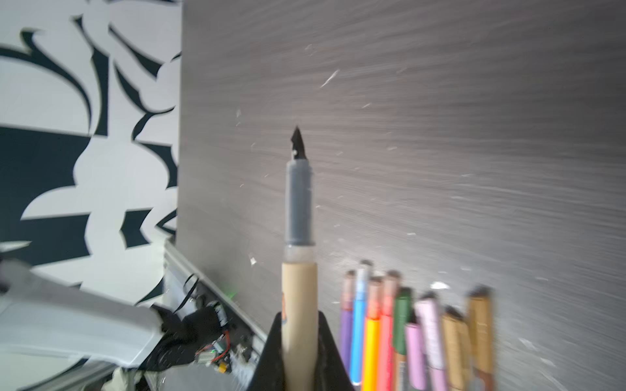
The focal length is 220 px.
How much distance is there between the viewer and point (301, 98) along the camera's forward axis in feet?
0.995

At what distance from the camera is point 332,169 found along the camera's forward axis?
27.7cm

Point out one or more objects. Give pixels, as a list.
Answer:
- tan pen (299, 298)

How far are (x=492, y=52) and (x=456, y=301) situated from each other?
0.656ft

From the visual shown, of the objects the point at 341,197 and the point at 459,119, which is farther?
the point at 341,197

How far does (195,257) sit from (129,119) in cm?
35.2

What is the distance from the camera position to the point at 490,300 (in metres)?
0.185

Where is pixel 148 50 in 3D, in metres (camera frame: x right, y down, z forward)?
(-0.369, -0.327, 0.521)

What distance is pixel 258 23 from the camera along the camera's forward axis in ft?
1.152

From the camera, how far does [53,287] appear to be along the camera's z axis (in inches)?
9.85

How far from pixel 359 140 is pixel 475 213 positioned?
0.421 feet

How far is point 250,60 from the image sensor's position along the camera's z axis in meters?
0.369

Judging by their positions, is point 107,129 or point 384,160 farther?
point 107,129

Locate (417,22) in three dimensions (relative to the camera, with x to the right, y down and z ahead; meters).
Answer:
(0.109, -0.155, 0.208)

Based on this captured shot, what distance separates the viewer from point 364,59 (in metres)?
0.244

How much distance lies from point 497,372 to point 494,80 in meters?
0.226

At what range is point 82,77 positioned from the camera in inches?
18.13

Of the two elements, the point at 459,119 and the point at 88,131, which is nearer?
the point at 459,119
